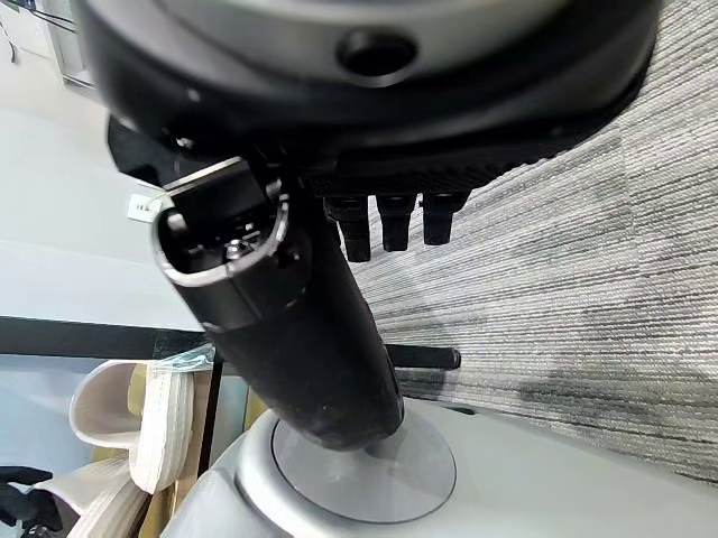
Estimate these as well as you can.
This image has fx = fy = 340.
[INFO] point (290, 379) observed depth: 0.065 metres
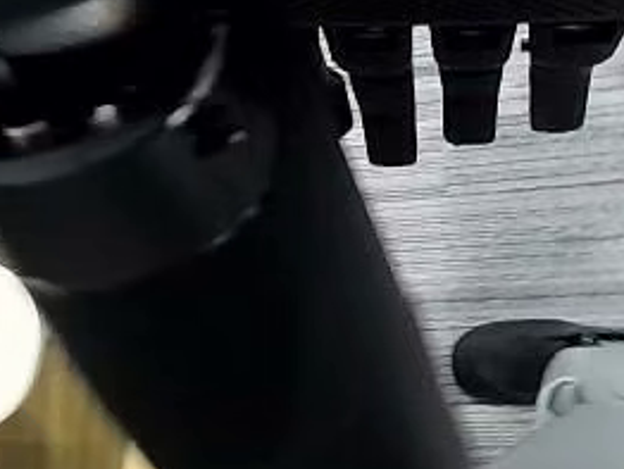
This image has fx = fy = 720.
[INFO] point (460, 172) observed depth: 0.630 metres
